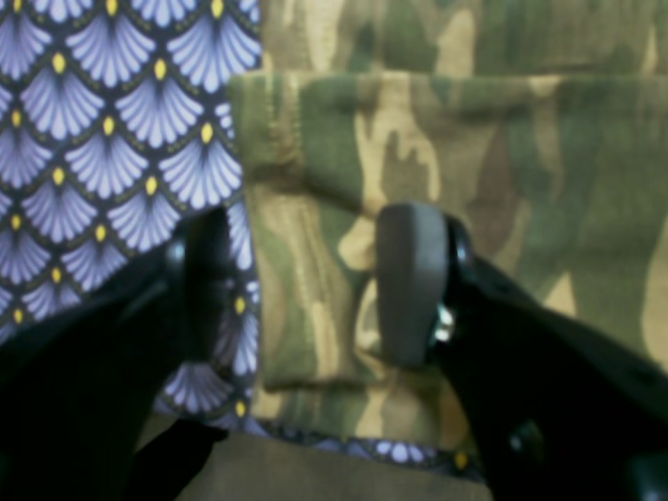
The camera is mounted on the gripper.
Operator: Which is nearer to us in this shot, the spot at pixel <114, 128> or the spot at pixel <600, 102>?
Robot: the spot at pixel <600, 102>
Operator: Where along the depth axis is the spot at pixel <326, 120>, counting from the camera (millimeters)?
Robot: about 119 millimeters
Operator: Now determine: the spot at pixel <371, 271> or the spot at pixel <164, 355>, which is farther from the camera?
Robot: the spot at pixel <371, 271>
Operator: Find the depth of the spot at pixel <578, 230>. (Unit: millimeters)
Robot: about 111 millimeters
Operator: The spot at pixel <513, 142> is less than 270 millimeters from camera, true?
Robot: yes
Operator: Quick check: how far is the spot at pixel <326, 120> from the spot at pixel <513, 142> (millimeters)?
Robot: about 55 millimeters
